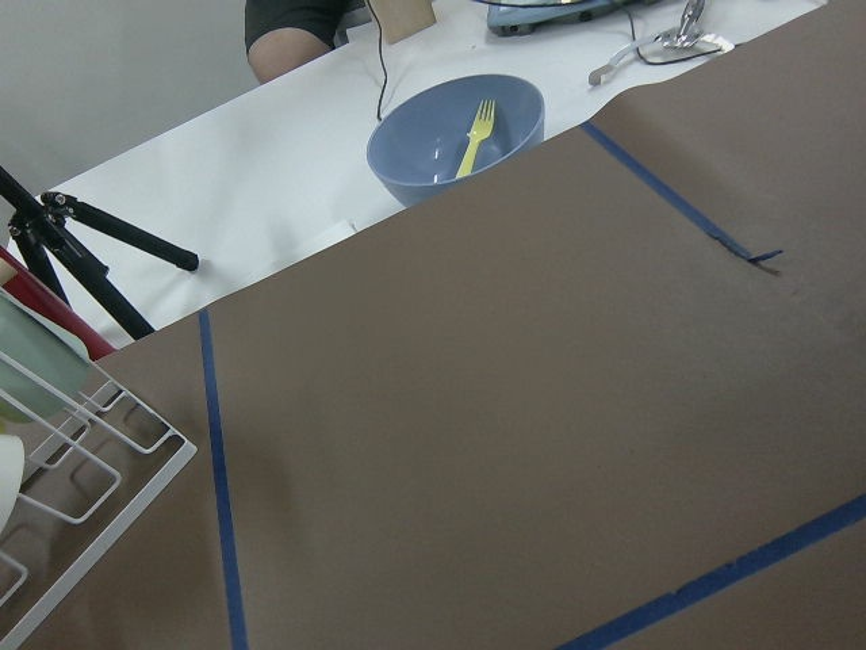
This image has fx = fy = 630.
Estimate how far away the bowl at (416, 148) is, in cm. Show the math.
Real span: about 19.1 cm
Opposite edges: (373, 171), (537, 89)
Span in pixels = sqrt((537 - 373)^2 + (171 - 89)^2) = 183 px
Depth = focal length * real span / span in pixels = 630 * 19.1 / 183 = 65.8 cm
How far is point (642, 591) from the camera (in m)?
0.322
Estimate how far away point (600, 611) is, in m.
0.322
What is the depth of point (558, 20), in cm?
91.6
